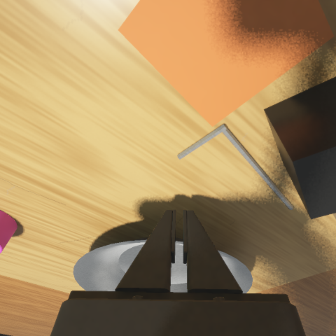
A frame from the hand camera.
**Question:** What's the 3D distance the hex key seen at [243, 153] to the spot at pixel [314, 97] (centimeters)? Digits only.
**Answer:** 4.1

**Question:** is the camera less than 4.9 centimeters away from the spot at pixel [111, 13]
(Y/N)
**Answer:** N

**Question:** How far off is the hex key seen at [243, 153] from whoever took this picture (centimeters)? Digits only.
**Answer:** 11.7

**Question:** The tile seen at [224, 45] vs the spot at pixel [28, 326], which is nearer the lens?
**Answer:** tile seen at [224, 45]

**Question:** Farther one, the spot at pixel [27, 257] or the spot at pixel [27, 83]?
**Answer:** spot at pixel [27, 257]

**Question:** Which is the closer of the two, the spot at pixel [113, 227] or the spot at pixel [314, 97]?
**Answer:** spot at pixel [314, 97]

